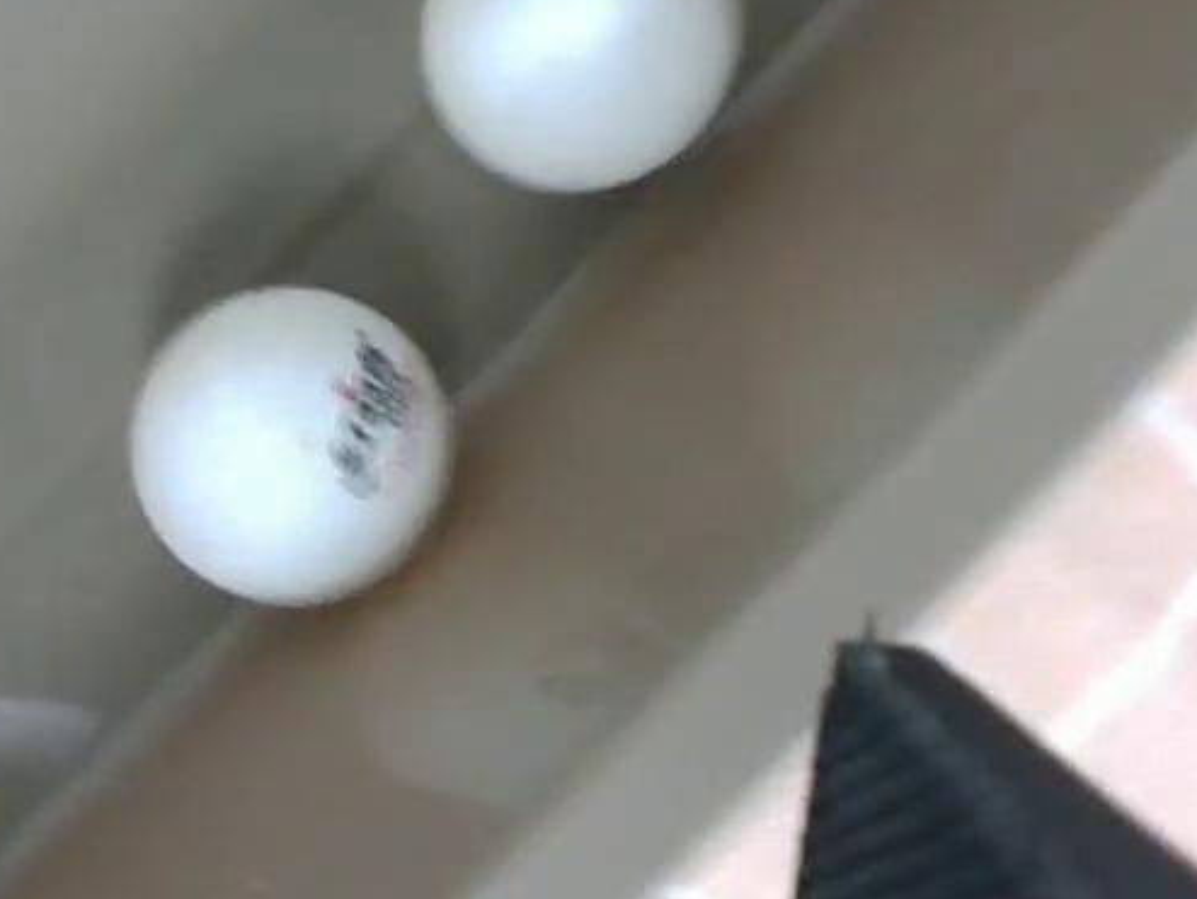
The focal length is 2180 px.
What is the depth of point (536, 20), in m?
0.265
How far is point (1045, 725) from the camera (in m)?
0.305
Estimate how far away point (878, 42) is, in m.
0.292
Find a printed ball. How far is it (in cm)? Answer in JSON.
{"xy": [291, 447], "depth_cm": 26.3}
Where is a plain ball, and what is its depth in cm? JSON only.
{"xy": [580, 32], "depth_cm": 26.5}
